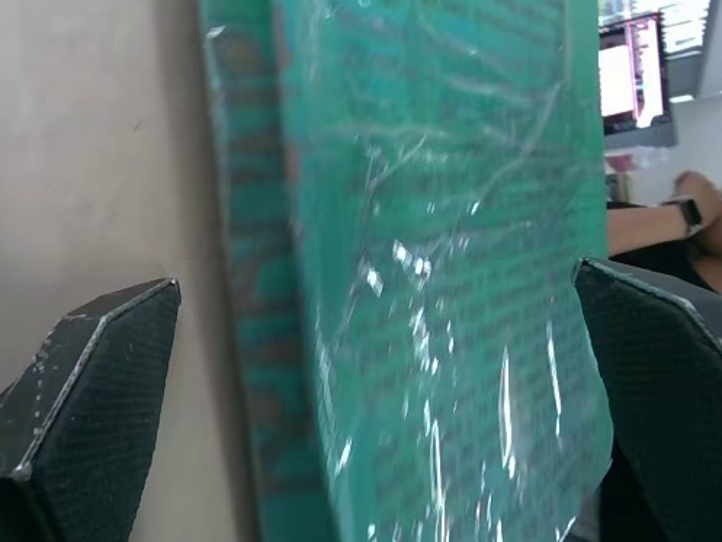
Operator: Which of these two is further from the camera: the surface at <406, 116>, the surface at <462, 241>? Answer in a sentence.
Robot: The surface at <462, 241> is farther.
Operator: Let me know whether the surface at <487, 504> is farther from the camera than 0.2 m. Return a boolean.
Robot: False
Operator: How far away does the surface at <71, 353> sit from the point where this was shot? Tell me briefly.
Robot: Roughly 0.067 m from the viewpoint.
Operator: I need the depth offset of the surface at <390, 510> relative to the surface at <58, 83>, please. Tell me briefly.
Robot: 0.030 m farther.
Operator: Depth of the surface at <38, 269> from the viewer? Tell me briefly.
Robot: Somewhere near 0.086 m.
Operator: In the actual world, the surface at <71, 353> is how far from the surface at <390, 510>? Tell me briefly.
Robot: 0.077 m or so.
